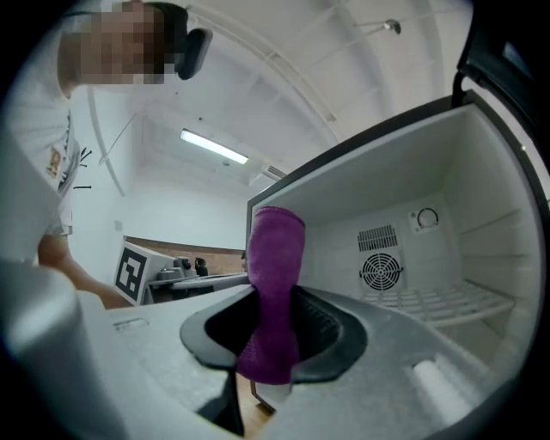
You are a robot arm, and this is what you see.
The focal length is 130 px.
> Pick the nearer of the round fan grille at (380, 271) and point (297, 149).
the round fan grille at (380, 271)
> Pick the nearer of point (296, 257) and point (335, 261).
point (296, 257)
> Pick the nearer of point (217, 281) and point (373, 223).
point (217, 281)
